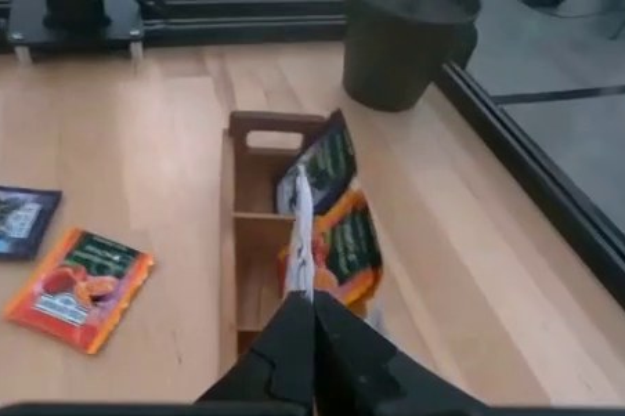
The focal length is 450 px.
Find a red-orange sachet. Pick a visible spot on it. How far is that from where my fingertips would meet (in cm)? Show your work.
Where the fingertips would meet: pixel (305, 323), depth ≈ 10.9 cm
Red-orange sachet: pixel (71, 303), depth ≈ 27.8 cm
Forward = object depth - fingertip depth = 27.8 - 10.9 = 16.9 cm
Right of the fingertips ≈ -12.8 cm
Down from the fingertips ≈ 1.7 cm
Total distance = sqrt(forward^2 + right^2 + down^2) = sqrt(16.9^2 + (-12.8)^2 + 1.7^2) = 21.3 cm
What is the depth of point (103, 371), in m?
0.259
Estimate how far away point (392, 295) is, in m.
0.313
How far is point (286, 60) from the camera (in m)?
0.488
